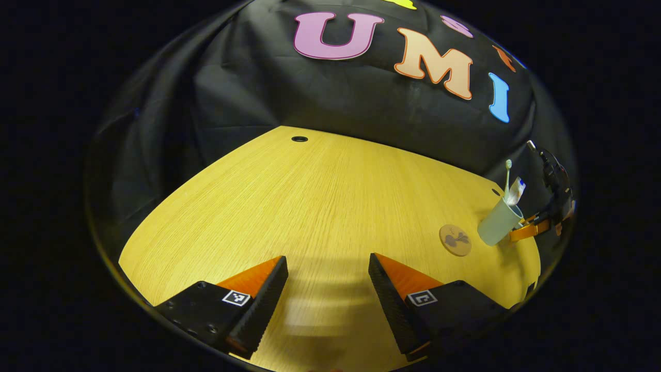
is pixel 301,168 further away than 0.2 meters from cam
Yes

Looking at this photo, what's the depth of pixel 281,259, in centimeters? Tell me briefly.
The distance from the camera to pixel 281,259 is 12 centimeters.

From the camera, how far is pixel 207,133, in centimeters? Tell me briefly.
Measured from the camera, pixel 207,133 is 47 centimeters away.

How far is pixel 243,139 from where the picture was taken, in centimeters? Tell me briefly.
Along the camera's viewing axis, pixel 243,139 is 54 centimeters out.

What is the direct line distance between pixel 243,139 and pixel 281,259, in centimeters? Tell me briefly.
A string stretched from pixel 243,139 to pixel 281,259 would measure 58 centimeters.

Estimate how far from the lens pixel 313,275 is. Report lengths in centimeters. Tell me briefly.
The estimated depth of pixel 313,275 from the camera is 15 centimeters.

